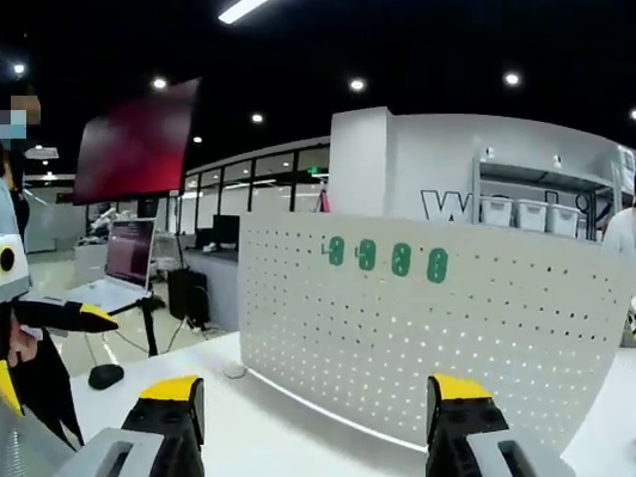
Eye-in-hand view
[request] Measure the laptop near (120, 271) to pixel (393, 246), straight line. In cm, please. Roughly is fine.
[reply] 90
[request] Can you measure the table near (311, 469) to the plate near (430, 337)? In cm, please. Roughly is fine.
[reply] 27
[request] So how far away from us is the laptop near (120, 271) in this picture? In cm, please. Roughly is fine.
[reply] 70
